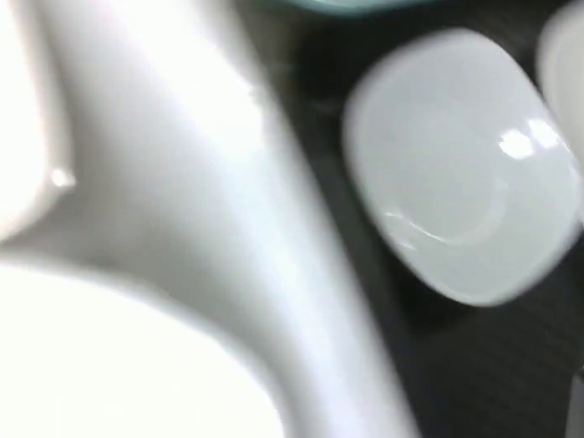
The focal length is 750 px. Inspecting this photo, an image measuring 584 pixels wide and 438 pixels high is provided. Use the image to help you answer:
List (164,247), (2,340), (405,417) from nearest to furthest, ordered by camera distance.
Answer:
(2,340)
(164,247)
(405,417)

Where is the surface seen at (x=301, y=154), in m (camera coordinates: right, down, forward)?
(0.004, -0.031, 0.363)

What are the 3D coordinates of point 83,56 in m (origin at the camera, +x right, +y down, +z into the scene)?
(-0.071, -0.056, 0.270)

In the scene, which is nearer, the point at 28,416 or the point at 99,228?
the point at 28,416

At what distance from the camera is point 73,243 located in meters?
0.308

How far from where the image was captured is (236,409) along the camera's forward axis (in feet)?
0.658

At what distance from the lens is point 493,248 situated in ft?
1.296

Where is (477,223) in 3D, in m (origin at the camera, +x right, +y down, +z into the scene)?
(0.100, 0.002, 0.399)

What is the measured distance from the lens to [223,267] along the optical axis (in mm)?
240

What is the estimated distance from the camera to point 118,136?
0.895ft

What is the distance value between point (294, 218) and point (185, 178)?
0.043m

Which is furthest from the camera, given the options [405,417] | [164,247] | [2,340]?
[405,417]

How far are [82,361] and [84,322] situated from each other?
0.043 feet

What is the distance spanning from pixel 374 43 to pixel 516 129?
3.57 inches

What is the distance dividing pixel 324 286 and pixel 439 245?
0.184 meters

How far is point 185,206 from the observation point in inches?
9.75

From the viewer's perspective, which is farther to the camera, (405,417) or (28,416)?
(405,417)

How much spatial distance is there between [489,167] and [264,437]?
0.250 metres

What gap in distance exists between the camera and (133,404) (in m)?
0.207

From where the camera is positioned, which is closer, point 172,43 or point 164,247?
point 172,43

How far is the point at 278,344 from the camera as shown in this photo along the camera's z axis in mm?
226

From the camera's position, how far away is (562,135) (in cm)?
41.5

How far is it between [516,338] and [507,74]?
0.467ft
